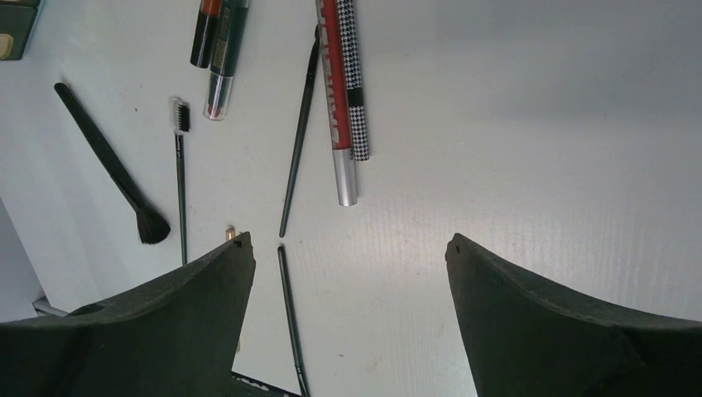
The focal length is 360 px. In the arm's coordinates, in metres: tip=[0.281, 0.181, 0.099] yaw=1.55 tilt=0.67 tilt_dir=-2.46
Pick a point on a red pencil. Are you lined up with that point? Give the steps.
Red pencil: at (329, 35)
Spot straight below the gripper: (417, 174)
Offset right in the picture ≈ -0.056 m
Offset up in the picture ≈ 0.081 m
Picture right, in the arm's axes = (cos(yaw), sin(yaw)) = (cos(1.55), sin(1.55)) = (0.021, 1.000)
Picture up, in the arm's axes = (-sin(yaw), cos(yaw)) = (-1.000, 0.021)
Move = offset right × picture right + offset up × picture up = -0.056 × (0.021, 1.000) + 0.081 × (-1.000, 0.021) = (-0.082, -0.054) m
New position = tip + move = (0.281, 0.181) + (-0.082, -0.054) = (0.199, 0.127) m
Length of the move = √((-0.082)² + (-0.054)²) = 0.098 m
Lined up (within 0.02 m)? 0.098 ≥ 0.02, so no
